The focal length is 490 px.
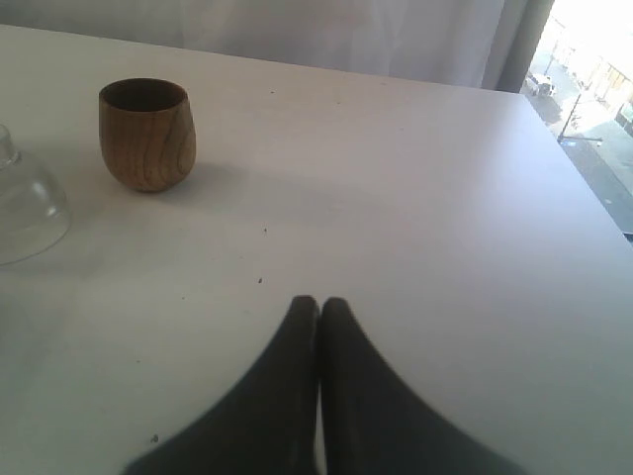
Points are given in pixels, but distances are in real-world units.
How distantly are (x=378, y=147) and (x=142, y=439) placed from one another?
38.4 cm

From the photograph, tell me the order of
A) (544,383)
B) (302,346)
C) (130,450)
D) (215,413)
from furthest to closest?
(544,383)
(130,450)
(302,346)
(215,413)

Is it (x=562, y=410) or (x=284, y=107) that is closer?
(x=562, y=410)

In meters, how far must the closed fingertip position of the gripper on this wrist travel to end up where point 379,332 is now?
0.22

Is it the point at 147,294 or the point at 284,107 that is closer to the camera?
the point at 147,294

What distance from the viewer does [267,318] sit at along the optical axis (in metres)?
0.33

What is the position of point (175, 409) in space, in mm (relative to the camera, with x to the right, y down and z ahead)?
(-77, 106, 270)

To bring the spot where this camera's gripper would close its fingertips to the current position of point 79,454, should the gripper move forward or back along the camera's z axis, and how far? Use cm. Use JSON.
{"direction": "forward", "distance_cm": 12.5}

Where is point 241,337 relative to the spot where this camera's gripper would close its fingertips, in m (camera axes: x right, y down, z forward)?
(-0.049, 0.044, 0.193)

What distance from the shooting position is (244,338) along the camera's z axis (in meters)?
0.31

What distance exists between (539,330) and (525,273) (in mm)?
61

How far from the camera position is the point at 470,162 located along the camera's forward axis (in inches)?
21.38

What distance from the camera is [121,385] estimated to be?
10.91 inches

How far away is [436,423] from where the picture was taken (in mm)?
69

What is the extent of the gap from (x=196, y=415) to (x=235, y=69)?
51.9cm

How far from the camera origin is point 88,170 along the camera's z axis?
1.443 ft

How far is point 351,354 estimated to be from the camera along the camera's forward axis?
0.292 ft

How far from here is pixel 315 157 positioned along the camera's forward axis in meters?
0.51

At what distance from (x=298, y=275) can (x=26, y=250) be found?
0.631 ft

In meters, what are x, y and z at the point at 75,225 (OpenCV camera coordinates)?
(-0.185, 0.007, 0.380)

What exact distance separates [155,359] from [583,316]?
30.6cm

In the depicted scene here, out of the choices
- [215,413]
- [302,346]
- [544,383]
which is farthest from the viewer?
[544,383]

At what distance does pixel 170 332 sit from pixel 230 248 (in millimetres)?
89

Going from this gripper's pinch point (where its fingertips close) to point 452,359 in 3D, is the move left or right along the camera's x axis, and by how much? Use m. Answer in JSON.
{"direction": "right", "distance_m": 0.088}

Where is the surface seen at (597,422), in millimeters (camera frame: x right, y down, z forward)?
(170, 124, 296)

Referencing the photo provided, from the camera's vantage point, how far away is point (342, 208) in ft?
1.45

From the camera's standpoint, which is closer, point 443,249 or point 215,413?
point 215,413
